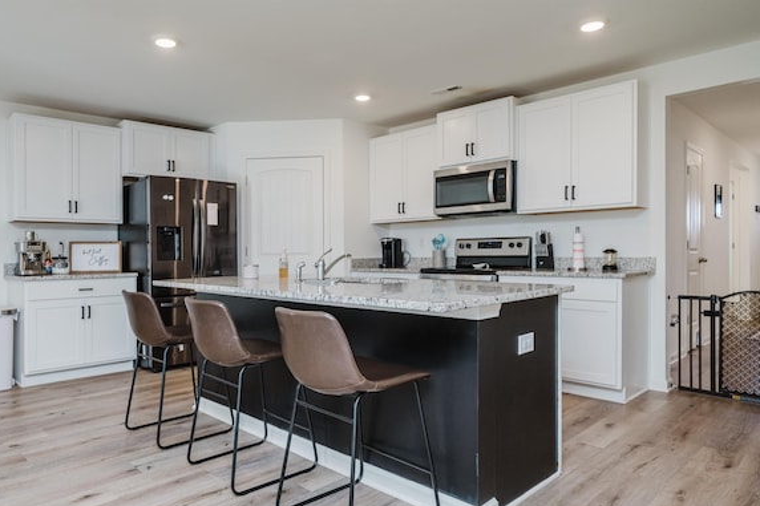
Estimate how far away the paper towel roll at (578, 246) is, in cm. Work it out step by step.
Edge pixels: (578, 226), (578, 271)
True size ~ 36.1 cm
Size in the image = 271 - 226 = 45 px
Focal length ~ 530 px
Distance = focal length * true size / size in the image = 530 * 36.1 / 45 = 425.2 cm
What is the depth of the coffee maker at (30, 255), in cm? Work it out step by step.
Edge pixels: (32, 230), (32, 275)
True size ~ 39.3 cm
Size in the image = 275 - 230 = 45 px
Distance = focal length * true size / size in the image = 530 * 39.3 / 45 = 462.9 cm
